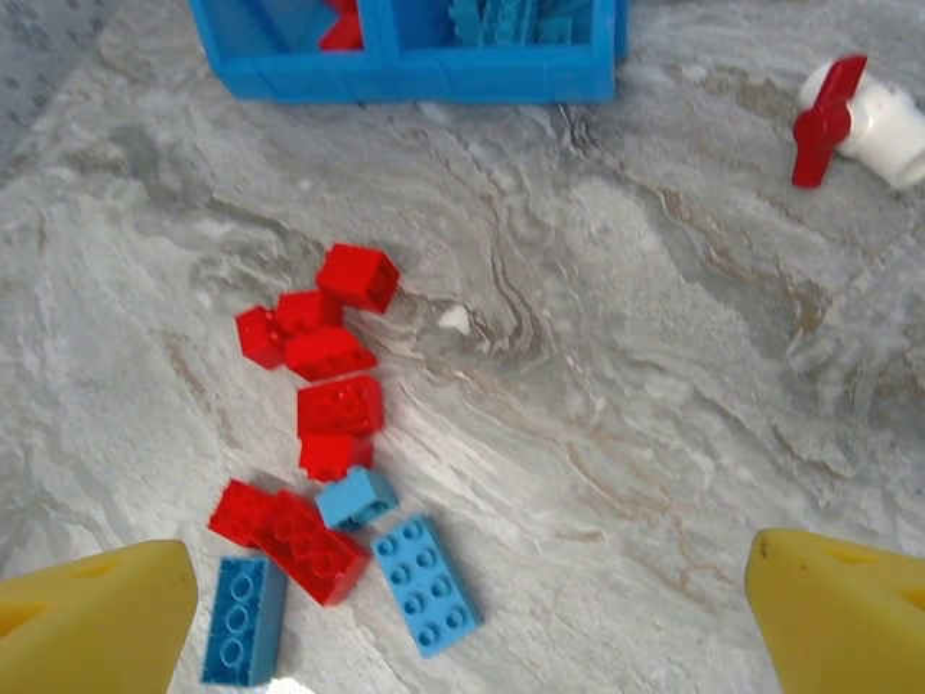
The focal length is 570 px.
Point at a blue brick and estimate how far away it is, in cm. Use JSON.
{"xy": [438, 607], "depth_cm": 28.1}
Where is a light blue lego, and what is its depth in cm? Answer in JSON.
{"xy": [242, 644], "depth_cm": 29.7}
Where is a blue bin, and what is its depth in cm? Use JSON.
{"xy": [262, 42], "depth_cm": 46.3}
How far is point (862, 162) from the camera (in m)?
0.324
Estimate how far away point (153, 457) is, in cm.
38.3
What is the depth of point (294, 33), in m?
0.495
